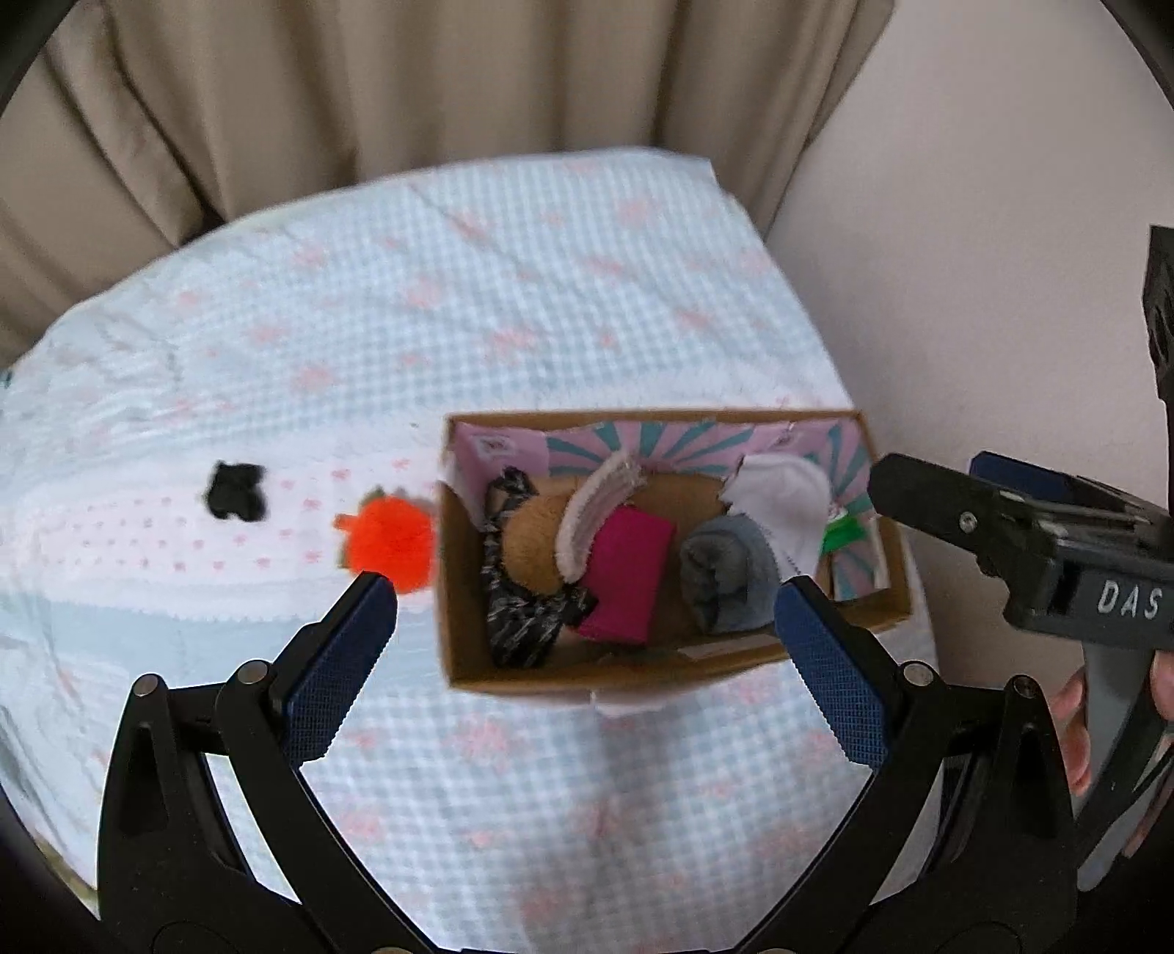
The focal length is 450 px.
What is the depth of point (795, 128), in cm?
53.2
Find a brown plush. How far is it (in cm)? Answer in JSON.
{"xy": [533, 540], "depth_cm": 31.2}
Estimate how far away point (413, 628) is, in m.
0.33
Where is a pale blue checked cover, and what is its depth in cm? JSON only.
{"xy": [441, 294], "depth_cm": 44.9}
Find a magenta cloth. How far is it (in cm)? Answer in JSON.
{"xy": [628, 577], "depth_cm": 31.6}
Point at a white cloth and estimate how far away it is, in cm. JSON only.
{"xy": [782, 500], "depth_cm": 32.8}
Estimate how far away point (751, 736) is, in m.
0.30
